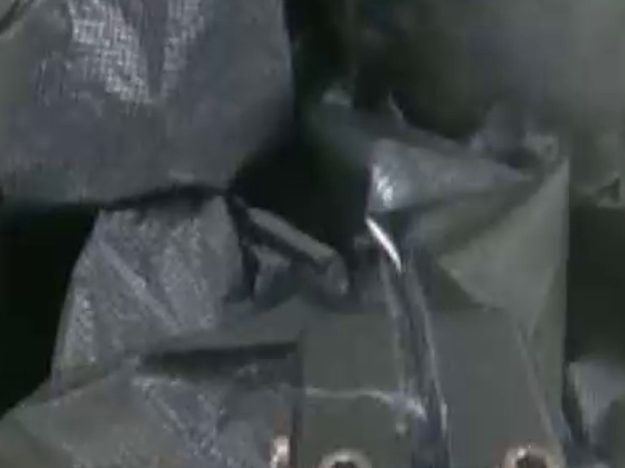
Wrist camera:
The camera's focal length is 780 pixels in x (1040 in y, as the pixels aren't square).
| the point at 241,121 depth value (inches) | 5 |
| dist the point at 241,121 to the point at 68,84 (inches) | 1 |
| sensor-to-point at 101,56 distance (inches) | 4 |
| camera range to the point at 120,181 (inches) | 4 |
